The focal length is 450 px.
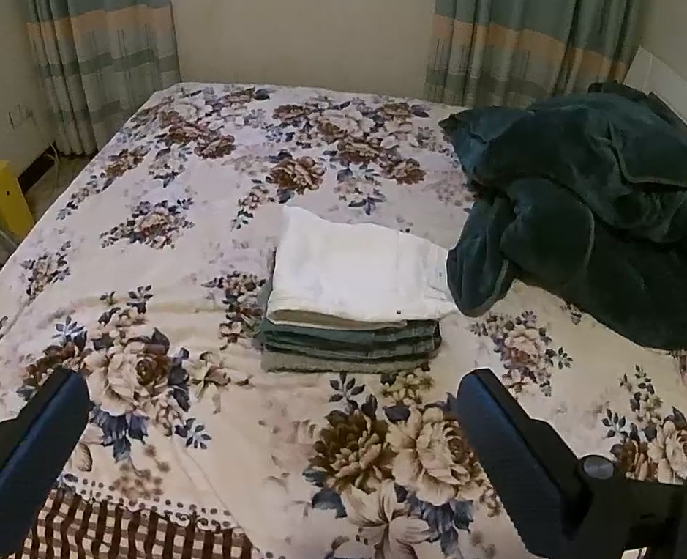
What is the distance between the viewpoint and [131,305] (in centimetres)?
87.3

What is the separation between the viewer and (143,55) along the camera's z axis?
1.737 metres

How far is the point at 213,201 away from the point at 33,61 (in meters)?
1.638

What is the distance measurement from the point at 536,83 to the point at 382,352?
1529 mm

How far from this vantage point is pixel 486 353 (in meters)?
0.896

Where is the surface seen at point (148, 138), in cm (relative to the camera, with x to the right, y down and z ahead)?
(-64.2, -46.7, 134.3)

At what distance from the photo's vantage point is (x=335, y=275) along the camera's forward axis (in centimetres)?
73.7

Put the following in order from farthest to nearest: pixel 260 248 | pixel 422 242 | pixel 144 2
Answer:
pixel 144 2, pixel 260 248, pixel 422 242

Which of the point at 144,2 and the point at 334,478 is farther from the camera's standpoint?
the point at 144,2

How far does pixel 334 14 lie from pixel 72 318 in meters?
1.524

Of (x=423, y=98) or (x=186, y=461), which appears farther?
(x=423, y=98)

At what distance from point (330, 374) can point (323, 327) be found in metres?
0.154

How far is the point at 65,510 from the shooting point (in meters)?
0.555

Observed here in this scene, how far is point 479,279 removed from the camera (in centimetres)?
97.5

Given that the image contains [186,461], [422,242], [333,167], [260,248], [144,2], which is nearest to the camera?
[186,461]

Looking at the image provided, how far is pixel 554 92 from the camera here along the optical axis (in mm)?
1674

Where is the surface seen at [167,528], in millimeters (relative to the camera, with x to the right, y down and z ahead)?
(-253, 393, 578)

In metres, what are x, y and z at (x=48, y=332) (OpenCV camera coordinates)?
(-0.613, 0.127, 0.795)

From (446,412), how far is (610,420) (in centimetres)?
37.8

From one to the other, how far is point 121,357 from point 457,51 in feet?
5.274

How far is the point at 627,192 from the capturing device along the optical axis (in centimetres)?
89.1

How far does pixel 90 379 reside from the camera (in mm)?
738

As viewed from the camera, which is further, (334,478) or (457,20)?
(457,20)
